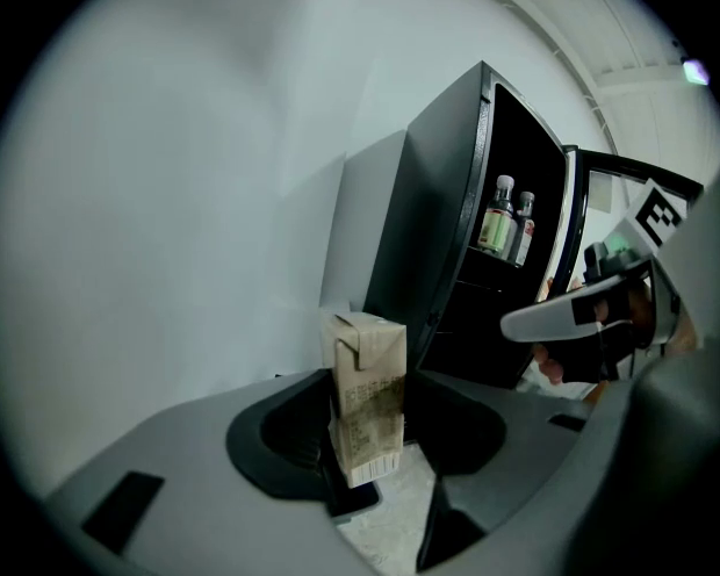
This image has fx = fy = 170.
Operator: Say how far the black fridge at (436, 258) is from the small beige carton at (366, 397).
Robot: 0.268 metres
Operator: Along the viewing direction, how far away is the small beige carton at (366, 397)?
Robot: 0.081 metres
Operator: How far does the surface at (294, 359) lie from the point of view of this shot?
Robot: 0.595 metres
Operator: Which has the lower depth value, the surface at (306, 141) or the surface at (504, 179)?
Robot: the surface at (504, 179)
